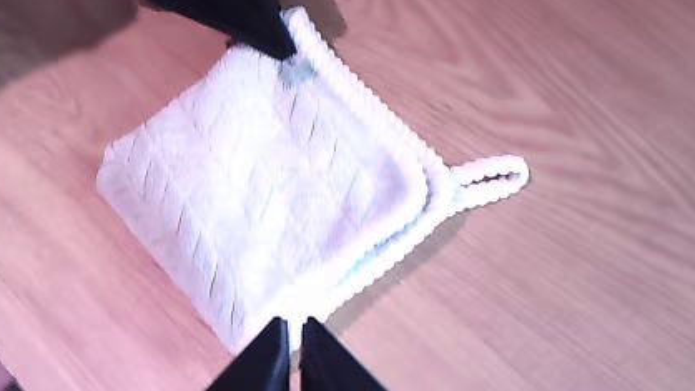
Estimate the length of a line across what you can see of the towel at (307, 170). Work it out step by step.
Real size: about 14.2 cm
Edges: (219, 61), (387, 270)
Apparent size = sqrt((387 - 219)^2 + (270 - 61)^2) = 268 px
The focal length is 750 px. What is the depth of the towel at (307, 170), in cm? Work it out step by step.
Distance from the camera = focal length * real size / apparent size = 750 * 14.2 / 268 = 39.7 cm
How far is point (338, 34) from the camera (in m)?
0.423
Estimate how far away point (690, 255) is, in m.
0.358
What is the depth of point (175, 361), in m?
0.371
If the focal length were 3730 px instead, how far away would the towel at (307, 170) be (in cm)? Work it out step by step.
Distance from the camera = focal length * real size / apparent size = 3730 * 14.2 / 268 = 197.6 cm
